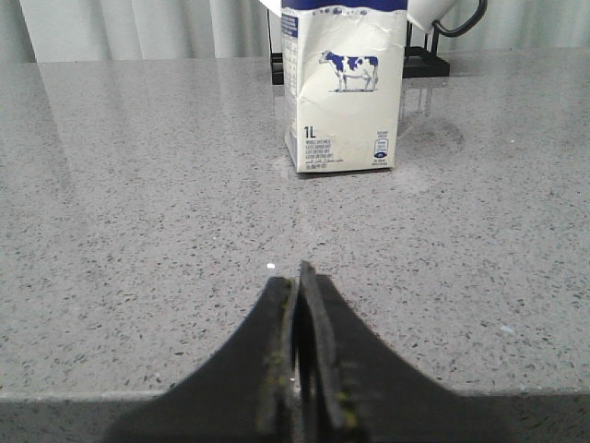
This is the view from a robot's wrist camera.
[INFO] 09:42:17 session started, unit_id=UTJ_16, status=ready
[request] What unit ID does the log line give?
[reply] UTJ_16
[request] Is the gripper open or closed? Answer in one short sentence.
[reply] The gripper looks closed.
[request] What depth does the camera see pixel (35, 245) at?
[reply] 260 mm.
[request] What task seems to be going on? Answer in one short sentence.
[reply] The gripper may be about to reach for the carton on the counter, but the task isn't certain.
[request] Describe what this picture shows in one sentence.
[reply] A dark gripper is in front of a speckled grey countertop, with a white and blue one-litre carton with a cow on it standing further back and a white object with a dark handle partly visible behind it.
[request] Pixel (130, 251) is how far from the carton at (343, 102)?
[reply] 163 mm.
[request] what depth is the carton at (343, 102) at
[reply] 303 mm.
